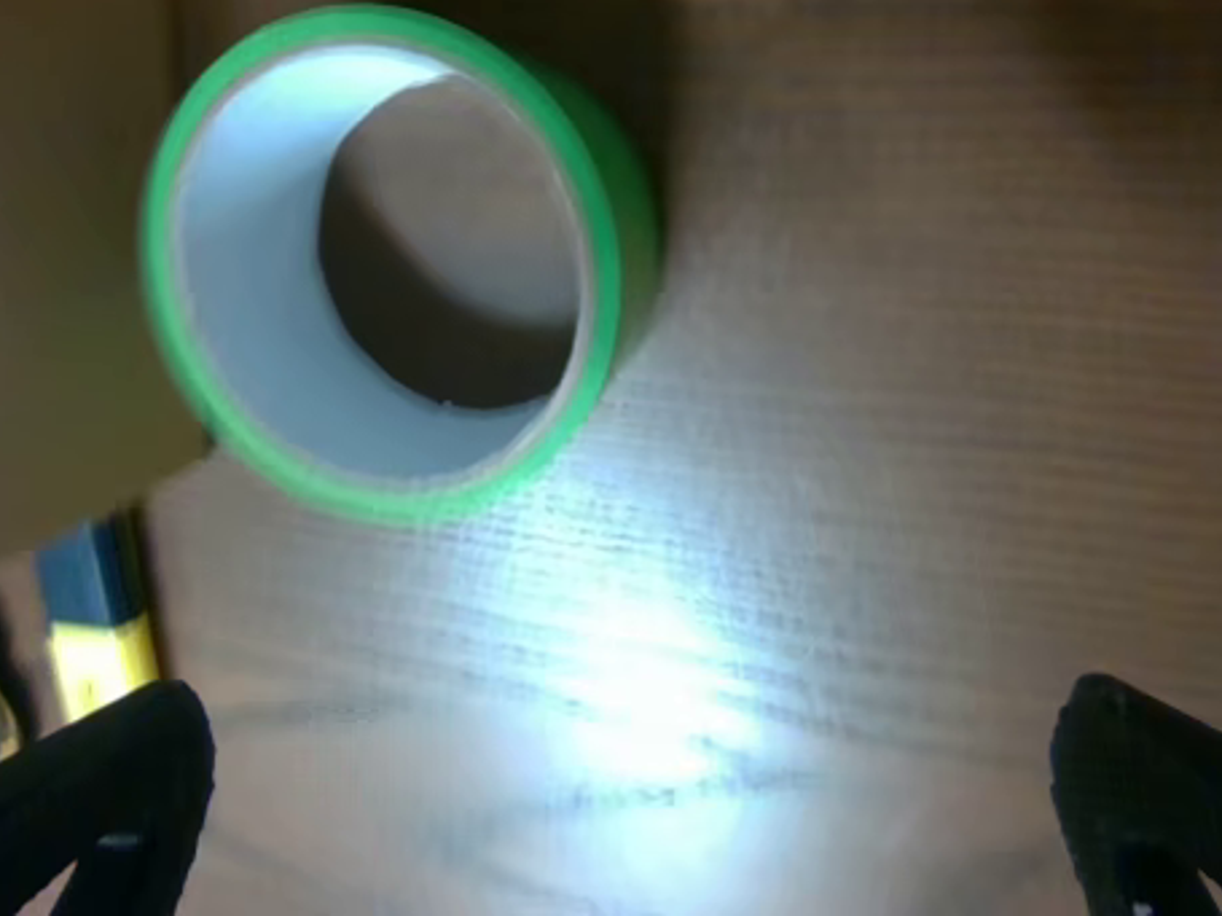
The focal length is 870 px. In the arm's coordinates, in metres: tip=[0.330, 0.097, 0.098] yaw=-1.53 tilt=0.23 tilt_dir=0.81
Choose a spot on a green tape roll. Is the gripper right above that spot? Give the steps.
Green tape roll: pixel (396, 458)
Going straight down, the gripper lands at: (704, 455)
Offset right in the picture ≈ -0.061 m
Offset up in the picture ≈ 0.006 m
Picture right, in the arm's axes = (cos(yaw), sin(yaw)) = (cos(-1.53), sin(-1.53)) = (0.041, -0.999)
Picture up, in the arm's axes = (-sin(yaw), cos(yaw)) = (0.999, 0.041)
Move = offset right × picture right + offset up × picture up = -0.061 × (0.041, -0.999) + 0.006 × (0.999, 0.041) = (0.003, 0.061) m
New position = tip + move = (0.330, 0.097) + (0.003, 0.061) = (0.333, 0.158) m
Distance to move = √(0.003² + 0.061²) = 0.061 m
Lined up (within 0.02 m)? 0.061 ≥ 0.02, so no
